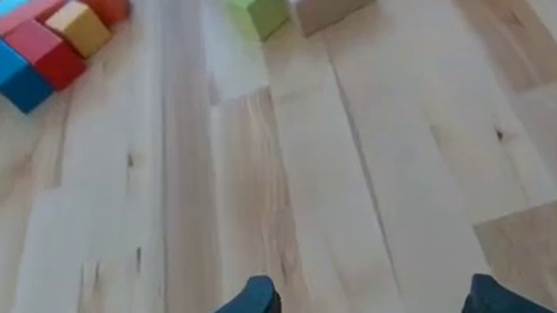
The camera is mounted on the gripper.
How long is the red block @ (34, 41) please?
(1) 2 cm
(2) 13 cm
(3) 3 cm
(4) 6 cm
(4)
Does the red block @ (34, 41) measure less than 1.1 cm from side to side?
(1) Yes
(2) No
(2)
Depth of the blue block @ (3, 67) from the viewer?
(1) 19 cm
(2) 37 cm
(2)
